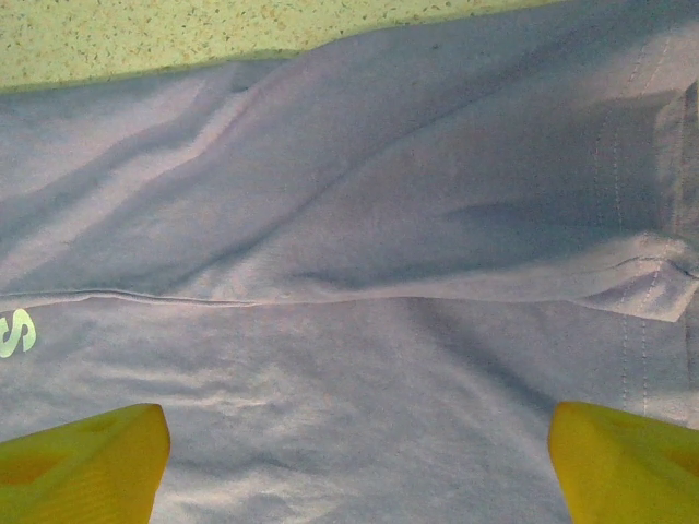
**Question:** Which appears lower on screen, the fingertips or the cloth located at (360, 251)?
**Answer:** the fingertips

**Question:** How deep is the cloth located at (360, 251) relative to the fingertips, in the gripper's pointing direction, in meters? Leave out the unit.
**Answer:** 0.114

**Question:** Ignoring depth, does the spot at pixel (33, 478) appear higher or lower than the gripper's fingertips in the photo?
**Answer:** lower

